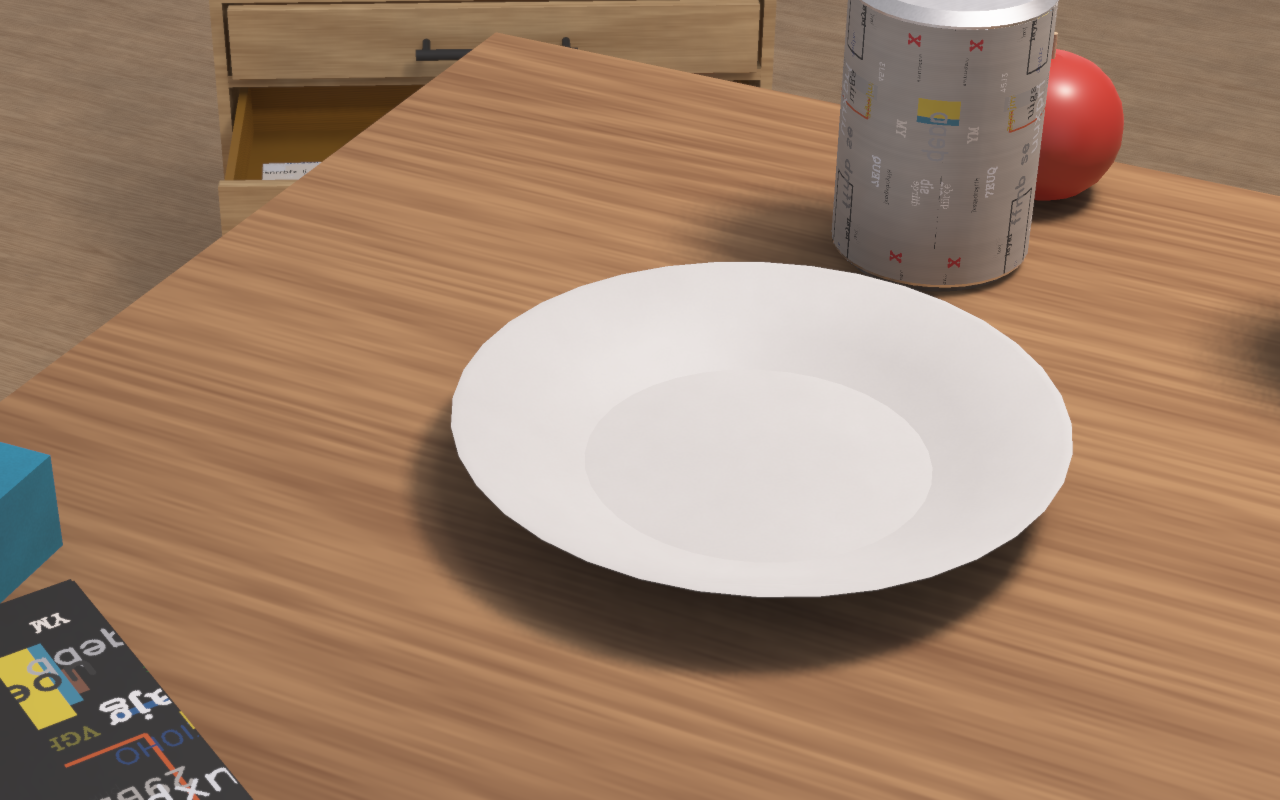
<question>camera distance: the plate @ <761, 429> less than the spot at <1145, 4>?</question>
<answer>yep</answer>
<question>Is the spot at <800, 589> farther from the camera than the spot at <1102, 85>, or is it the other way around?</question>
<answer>the spot at <1102, 85></answer>
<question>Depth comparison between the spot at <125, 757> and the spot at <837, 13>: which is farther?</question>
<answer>the spot at <837, 13></answer>
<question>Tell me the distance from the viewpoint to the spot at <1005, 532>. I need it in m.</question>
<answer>0.685 m</answer>
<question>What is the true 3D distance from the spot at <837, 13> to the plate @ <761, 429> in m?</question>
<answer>2.636 m</answer>
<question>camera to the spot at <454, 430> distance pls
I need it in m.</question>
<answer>0.726 m</answer>
